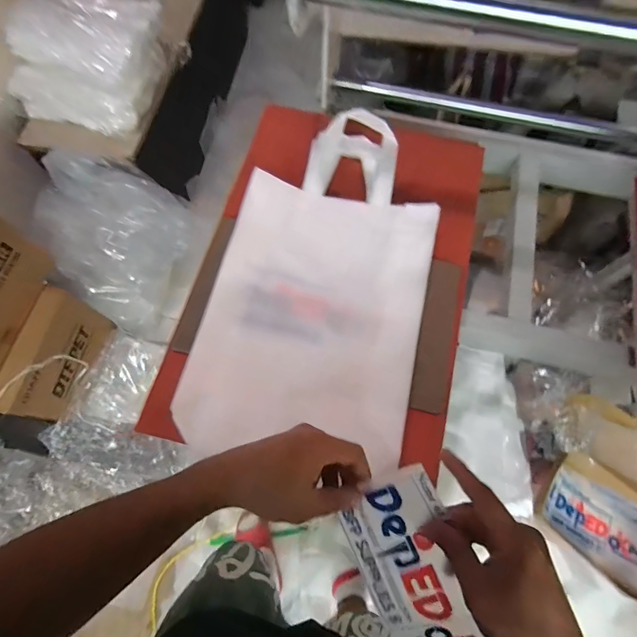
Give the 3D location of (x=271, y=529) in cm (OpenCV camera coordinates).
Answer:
(-16.2, 72.4, 129.4)

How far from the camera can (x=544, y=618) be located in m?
0.269

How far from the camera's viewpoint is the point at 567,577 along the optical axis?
109.5 centimetres

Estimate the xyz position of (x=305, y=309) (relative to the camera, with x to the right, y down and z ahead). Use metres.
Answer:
(-0.019, -0.013, 0.556)

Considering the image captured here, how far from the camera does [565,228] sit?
1.475 metres

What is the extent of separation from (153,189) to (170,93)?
1.825 feet

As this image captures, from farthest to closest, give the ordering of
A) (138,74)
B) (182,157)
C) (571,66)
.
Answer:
(182,157), (138,74), (571,66)

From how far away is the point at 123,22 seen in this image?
1083 millimetres

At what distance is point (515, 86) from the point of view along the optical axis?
5.254 ft

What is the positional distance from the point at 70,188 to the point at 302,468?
117.7 centimetres

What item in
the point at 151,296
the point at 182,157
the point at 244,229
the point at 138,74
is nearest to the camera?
the point at 244,229

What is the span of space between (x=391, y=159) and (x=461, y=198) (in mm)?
139

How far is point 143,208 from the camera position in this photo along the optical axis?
1.171m

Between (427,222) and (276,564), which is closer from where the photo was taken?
(427,222)

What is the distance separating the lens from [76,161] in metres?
1.062

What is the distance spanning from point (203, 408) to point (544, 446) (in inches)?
48.77

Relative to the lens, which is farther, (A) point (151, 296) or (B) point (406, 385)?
(A) point (151, 296)

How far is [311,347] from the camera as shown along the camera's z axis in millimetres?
541

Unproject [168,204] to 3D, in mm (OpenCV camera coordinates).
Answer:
(-486, -368, 1220)

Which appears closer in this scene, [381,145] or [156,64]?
[381,145]

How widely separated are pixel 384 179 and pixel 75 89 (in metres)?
1.175

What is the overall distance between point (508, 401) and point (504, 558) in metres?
0.700

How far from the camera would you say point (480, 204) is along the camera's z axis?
138.1cm
